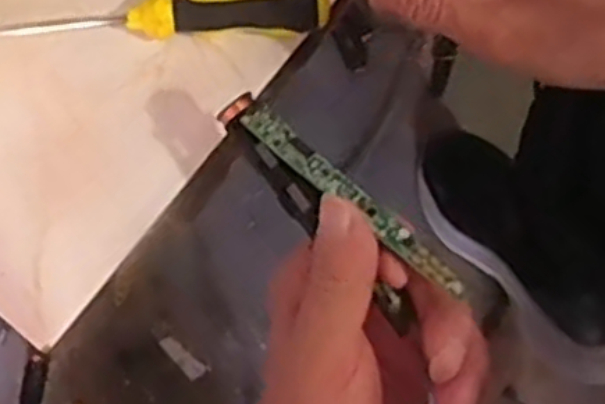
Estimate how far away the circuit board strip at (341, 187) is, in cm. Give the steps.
Edge pixels: (228, 108), (460, 300)
True size ≈ 10.9 cm
Size in pixels = sqrt((460 - 228)^2 + (300 - 108)^2) = 301 px
Focal length ≈ 840 px
Distance from the camera = focal length * true size / size in pixels = 840 * 10.9 / 301 = 30.4 cm
